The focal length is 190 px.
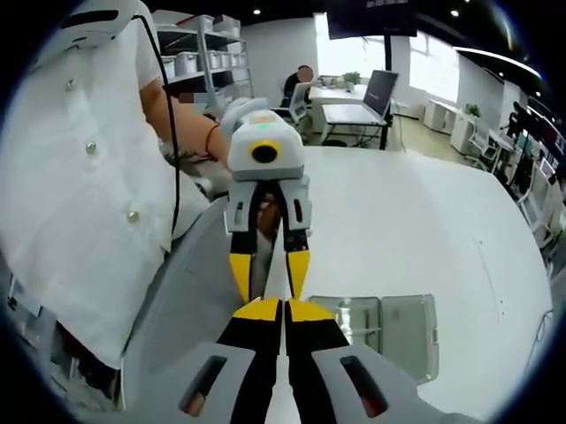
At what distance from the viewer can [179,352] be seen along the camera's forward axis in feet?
0.58

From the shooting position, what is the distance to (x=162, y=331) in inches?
6.88

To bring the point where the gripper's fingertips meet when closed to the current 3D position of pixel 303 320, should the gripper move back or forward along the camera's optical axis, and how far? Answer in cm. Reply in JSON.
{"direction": "back", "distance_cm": 4.2}

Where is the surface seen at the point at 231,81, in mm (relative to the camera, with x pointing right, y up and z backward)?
(-848, 2166, -2357)

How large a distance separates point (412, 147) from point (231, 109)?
319.6 cm

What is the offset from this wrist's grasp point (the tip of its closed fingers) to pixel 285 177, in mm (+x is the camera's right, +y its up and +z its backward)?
(-3, 103, -75)

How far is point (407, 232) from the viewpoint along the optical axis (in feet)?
1.25

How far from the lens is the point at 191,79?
141.9 centimetres

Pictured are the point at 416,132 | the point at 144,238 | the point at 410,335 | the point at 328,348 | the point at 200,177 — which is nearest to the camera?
the point at 328,348

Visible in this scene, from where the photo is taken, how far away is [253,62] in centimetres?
288.4

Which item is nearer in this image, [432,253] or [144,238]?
[144,238]

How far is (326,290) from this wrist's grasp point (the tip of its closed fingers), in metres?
0.22

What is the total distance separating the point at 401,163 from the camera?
60.4cm

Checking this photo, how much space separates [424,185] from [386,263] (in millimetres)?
376

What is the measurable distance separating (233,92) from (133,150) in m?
2.94

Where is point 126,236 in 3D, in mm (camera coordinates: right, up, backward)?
(-159, -21, -140)

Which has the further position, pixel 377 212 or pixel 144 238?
pixel 377 212

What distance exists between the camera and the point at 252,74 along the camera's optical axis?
10.014 ft

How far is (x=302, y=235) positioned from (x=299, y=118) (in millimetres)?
2456

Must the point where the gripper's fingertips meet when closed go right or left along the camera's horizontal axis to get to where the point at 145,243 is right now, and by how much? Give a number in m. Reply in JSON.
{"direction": "left", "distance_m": 0.156}

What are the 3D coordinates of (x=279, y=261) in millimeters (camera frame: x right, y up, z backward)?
(-10, -93, -373)

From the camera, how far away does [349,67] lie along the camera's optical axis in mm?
3047

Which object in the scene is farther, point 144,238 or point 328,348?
point 144,238

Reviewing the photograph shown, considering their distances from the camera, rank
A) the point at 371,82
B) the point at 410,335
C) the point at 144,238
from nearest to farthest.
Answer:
the point at 144,238 < the point at 410,335 < the point at 371,82

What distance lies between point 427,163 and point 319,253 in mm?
655

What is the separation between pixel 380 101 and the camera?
2.122 feet

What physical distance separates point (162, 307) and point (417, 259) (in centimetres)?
47.9
